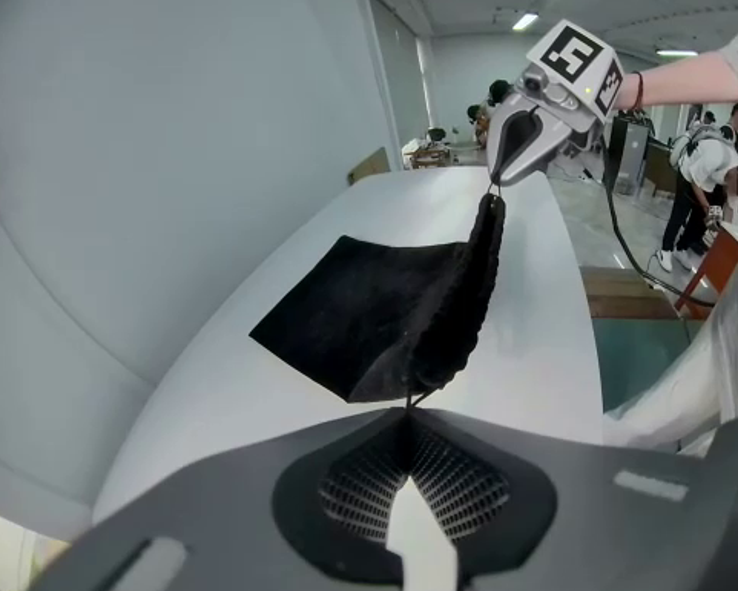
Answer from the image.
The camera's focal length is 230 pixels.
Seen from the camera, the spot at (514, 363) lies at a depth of 0.210 m.
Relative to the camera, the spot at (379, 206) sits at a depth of 0.560 m.
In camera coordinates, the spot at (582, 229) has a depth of 1.686 m.
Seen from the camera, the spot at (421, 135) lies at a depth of 3.418 m.
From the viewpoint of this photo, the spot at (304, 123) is 0.751 m away.
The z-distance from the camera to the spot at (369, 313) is 0.314 m.
